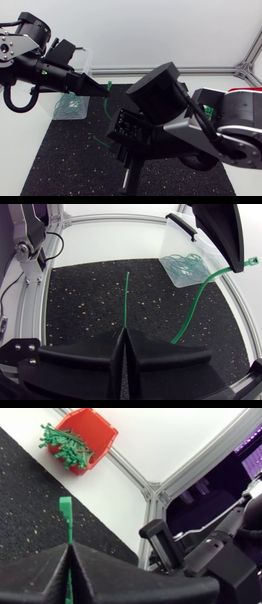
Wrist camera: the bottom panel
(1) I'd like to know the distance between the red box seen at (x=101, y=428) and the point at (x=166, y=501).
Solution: 0.392 meters
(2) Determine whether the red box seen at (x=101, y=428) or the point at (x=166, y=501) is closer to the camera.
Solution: the red box seen at (x=101, y=428)
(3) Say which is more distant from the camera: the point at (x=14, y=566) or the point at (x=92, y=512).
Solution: the point at (x=92, y=512)
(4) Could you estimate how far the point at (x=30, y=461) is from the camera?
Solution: 0.443 meters
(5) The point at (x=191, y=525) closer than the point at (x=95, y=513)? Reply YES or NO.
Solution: NO
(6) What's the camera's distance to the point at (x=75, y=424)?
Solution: 0.663 meters
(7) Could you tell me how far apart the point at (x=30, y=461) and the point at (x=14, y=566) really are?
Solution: 0.453 meters
